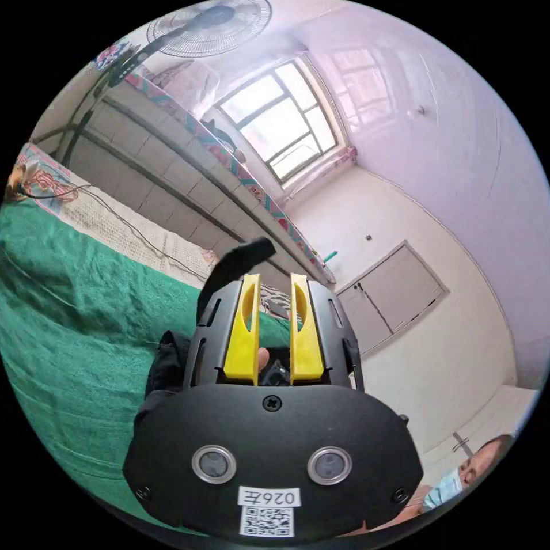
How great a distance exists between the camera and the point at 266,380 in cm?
37.5

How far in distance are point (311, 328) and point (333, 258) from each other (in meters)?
2.763

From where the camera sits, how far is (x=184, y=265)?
0.441 meters

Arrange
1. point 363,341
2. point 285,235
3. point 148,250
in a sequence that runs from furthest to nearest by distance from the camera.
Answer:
1. point 363,341
2. point 285,235
3. point 148,250

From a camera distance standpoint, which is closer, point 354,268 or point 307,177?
point 354,268

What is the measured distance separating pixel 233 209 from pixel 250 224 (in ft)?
0.603

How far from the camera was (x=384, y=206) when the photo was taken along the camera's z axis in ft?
8.092

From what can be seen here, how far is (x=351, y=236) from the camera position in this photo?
261.0 centimetres

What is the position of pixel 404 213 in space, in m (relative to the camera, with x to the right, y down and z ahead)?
(2.306, -1.111, 2.223)

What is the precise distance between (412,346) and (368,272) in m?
1.280

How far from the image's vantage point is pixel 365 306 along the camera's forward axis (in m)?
2.113

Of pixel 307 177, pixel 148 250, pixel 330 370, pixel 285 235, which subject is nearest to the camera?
pixel 330 370

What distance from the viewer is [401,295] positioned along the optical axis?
1.907 metres

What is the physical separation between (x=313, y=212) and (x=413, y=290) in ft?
7.753

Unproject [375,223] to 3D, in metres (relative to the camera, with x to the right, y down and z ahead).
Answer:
(1.770, -0.931, 2.469)

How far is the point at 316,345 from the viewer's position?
0.236 ft

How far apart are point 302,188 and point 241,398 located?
3545 millimetres

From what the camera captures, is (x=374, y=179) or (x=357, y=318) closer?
(x=357, y=318)

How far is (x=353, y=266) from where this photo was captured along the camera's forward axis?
2.413 metres

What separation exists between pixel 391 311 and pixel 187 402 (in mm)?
2559

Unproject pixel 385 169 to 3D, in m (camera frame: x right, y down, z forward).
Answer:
(2.153, -2.088, 2.340)

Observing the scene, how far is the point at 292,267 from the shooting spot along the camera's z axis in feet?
5.902

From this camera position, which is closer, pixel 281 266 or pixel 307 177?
pixel 281 266
